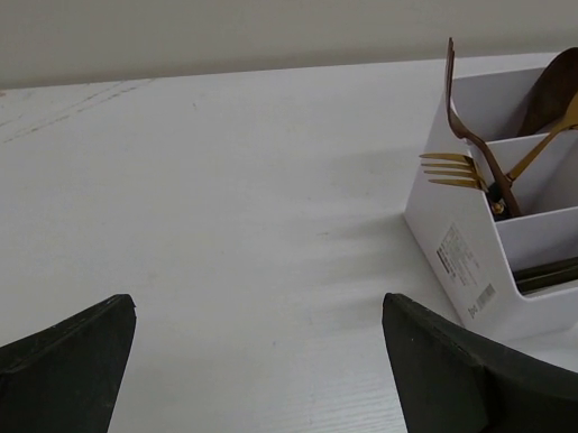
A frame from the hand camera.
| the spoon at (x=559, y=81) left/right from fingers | right 20.8 cm |
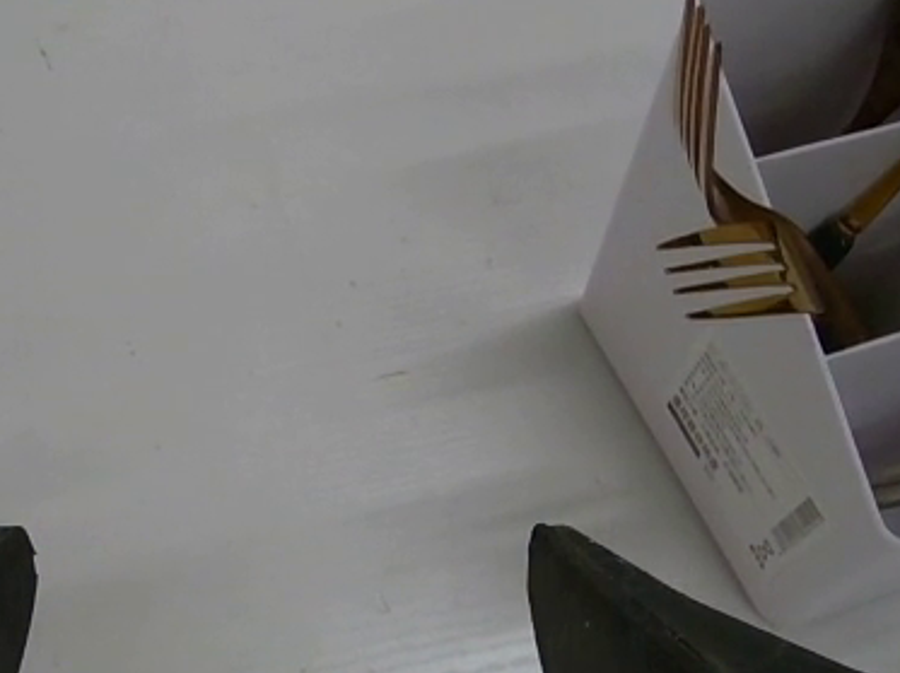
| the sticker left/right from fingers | right 14.3 cm |
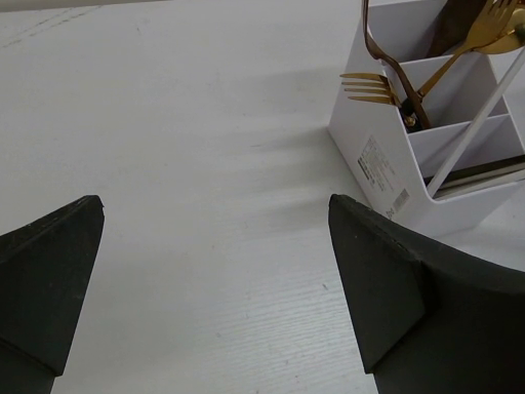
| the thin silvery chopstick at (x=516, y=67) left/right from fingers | right 21.0 cm |
